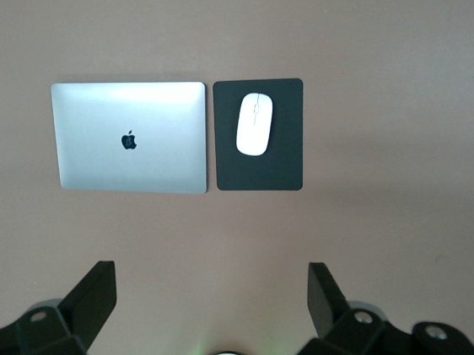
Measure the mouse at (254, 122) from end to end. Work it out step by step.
Actual size ~ 11.6 cm
Edge pixels: (250, 155), (258, 92)
Apparent size = sqrt((258 - 250)**2 + (155 - 92)**2) = 64 px
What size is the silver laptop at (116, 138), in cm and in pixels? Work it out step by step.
Actual size ~ 30.2 cm
Edge pixels: (55, 139), (205, 137)
Apparent size = sqrt((205 - 55)**2 + (139 - 137)**2) = 150 px
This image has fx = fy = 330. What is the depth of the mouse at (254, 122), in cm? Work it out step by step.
Distance = focal length * actual size / apparent size = 330 * 11.6 / 64 = 59.8 cm
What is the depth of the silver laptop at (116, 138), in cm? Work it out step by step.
Distance = focal length * actual size / apparent size = 330 * 30.2 / 150 = 66.4 cm
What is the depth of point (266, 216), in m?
0.64
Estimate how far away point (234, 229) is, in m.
0.65
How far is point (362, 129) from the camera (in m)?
0.59
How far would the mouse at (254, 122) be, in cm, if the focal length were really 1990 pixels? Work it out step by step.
Distance = focal length * actual size / apparent size = 1990 * 11.6 / 64 = 360.7 cm
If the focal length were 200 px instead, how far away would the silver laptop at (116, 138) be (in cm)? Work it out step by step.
Distance = focal length * actual size / apparent size = 200 * 30.2 / 150 = 40.3 cm
